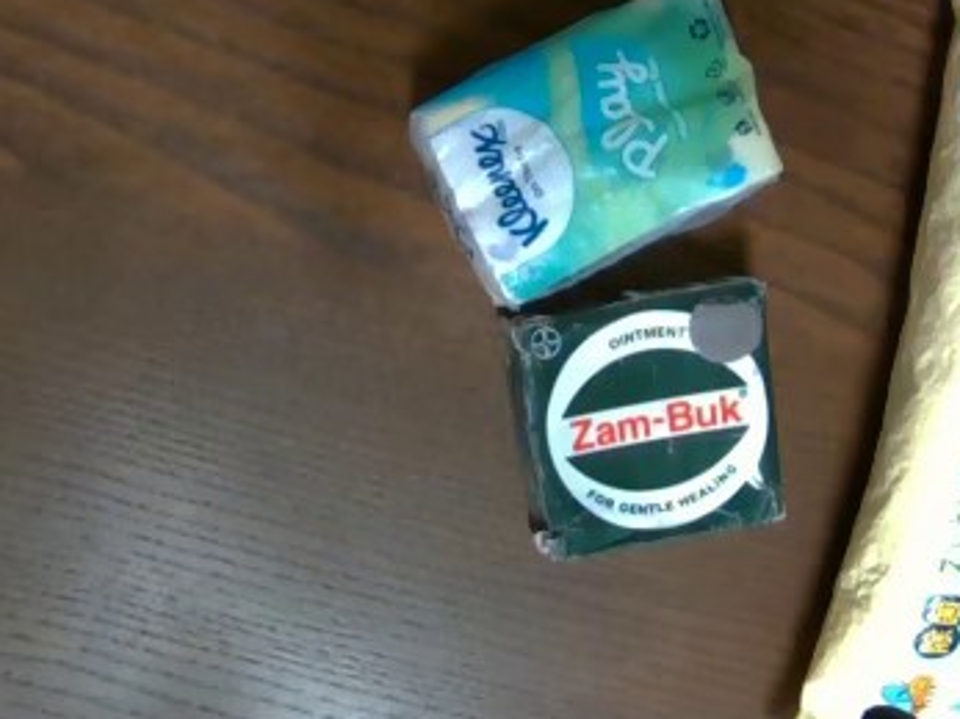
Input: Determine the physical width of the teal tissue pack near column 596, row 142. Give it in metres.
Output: ~0.050 metres
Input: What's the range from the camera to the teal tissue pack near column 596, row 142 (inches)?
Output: ~8.0 inches
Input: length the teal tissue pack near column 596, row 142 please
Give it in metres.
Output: ~0.076 metres
